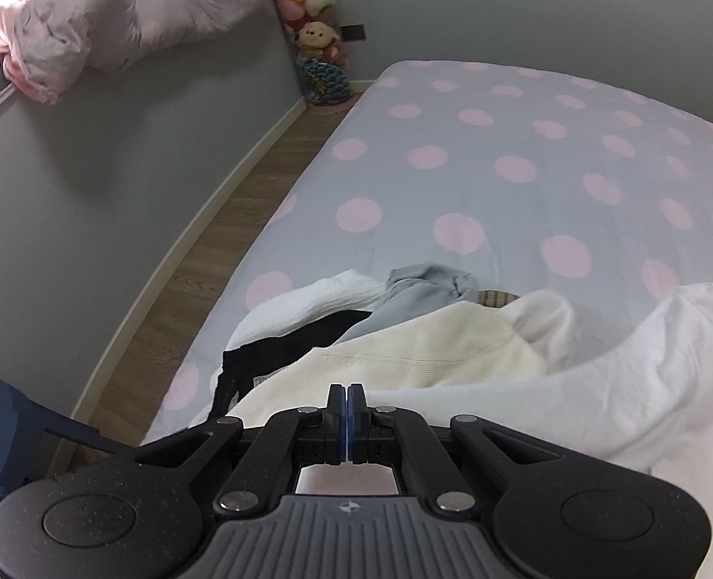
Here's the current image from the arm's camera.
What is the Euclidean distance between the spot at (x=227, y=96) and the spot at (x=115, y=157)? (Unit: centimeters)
55.9
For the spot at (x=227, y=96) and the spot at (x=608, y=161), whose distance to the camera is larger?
spot at (x=227, y=96)
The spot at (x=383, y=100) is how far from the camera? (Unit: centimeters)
70.1
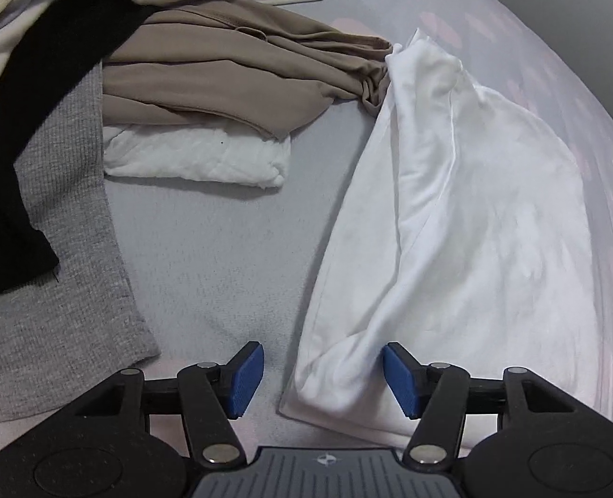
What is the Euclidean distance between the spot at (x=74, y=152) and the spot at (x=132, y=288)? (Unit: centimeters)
6.8
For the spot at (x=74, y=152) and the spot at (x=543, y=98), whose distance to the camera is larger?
spot at (x=543, y=98)
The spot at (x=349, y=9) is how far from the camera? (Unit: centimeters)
27.6
